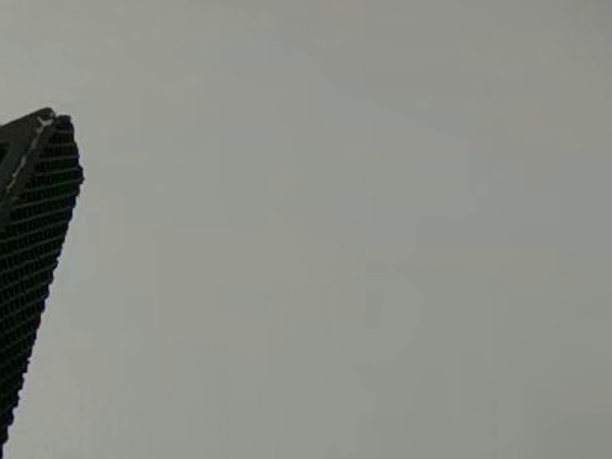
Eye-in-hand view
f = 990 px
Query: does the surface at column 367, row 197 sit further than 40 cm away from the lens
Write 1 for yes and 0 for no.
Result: 0
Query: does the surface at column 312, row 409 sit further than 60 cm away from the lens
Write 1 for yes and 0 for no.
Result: 0
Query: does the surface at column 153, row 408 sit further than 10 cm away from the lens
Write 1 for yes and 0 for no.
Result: 1
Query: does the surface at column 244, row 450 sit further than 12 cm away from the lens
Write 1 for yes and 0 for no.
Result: 1
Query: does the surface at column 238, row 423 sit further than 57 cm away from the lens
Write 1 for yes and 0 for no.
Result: 0
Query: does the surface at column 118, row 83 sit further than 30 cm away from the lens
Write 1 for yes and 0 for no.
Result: 1
